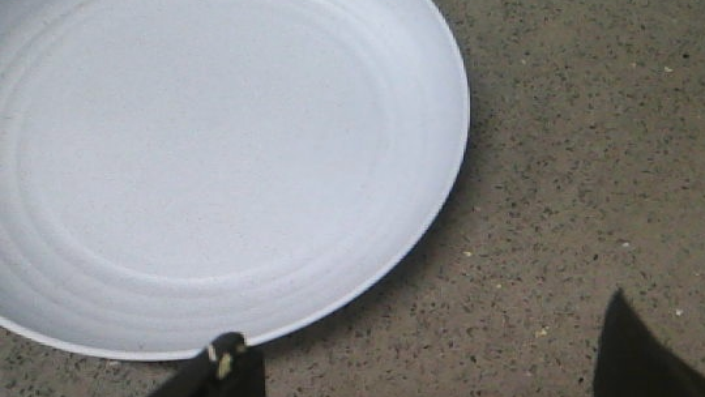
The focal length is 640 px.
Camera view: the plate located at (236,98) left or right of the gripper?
From what I can see, left.

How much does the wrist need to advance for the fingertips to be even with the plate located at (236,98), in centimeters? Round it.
20 cm ahead.

